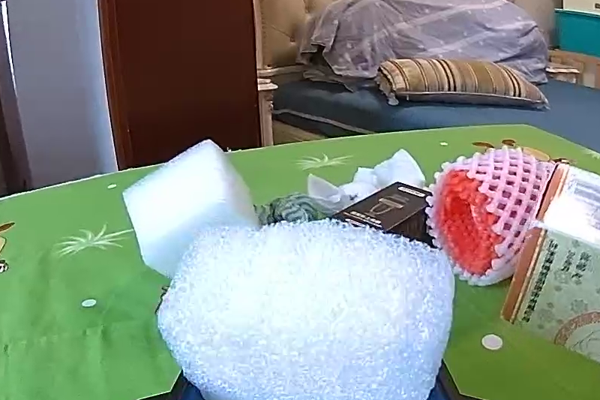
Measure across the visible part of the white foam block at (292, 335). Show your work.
True size: about 5.4 cm
Endpoints: (163, 298), (435, 376)
Size in pixels = sqrt((435 - 163)^2 + (376 - 298)^2) = 283 px
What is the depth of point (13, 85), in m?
1.252
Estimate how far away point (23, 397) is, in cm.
20.3
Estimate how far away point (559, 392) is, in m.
0.200
